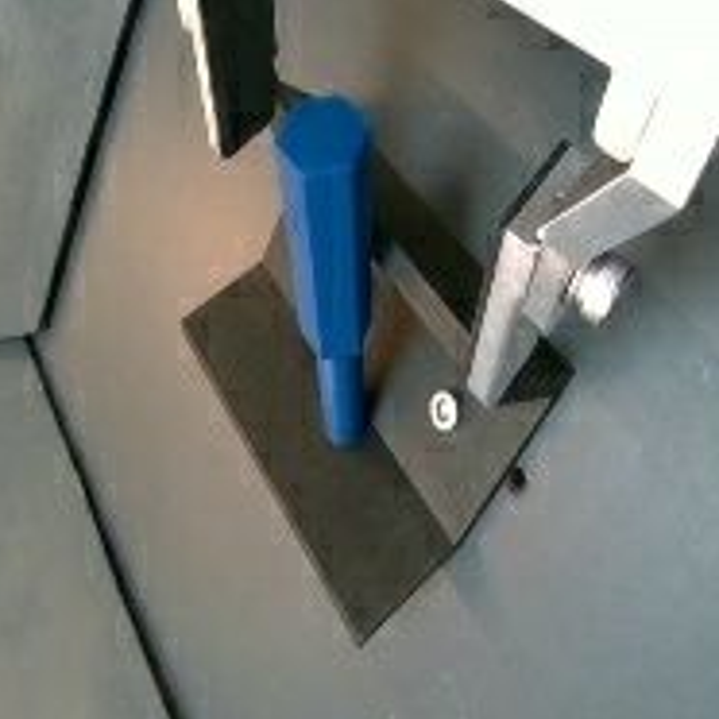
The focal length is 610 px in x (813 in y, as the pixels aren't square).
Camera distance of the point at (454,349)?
About 15.5 cm.
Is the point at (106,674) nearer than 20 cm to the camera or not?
No.
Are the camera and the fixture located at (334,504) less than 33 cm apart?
Yes.
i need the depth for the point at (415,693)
About 22.0 cm.
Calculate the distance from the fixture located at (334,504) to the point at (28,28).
About 26.7 cm.
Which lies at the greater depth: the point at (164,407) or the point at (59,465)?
The point at (59,465).
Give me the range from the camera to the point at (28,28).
About 31.6 cm.
